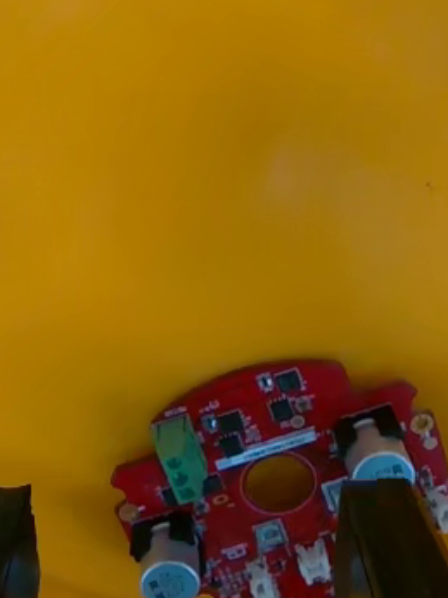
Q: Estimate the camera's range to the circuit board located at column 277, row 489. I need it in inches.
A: 8.0 in.
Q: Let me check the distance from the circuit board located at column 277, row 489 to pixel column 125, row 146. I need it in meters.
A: 0.110 m.
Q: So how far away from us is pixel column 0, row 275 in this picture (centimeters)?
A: 16.0 cm.
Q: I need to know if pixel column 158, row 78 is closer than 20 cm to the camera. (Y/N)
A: Y.
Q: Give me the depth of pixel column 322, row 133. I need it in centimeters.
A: 14.7 cm.
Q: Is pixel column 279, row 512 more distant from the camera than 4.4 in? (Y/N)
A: Y.
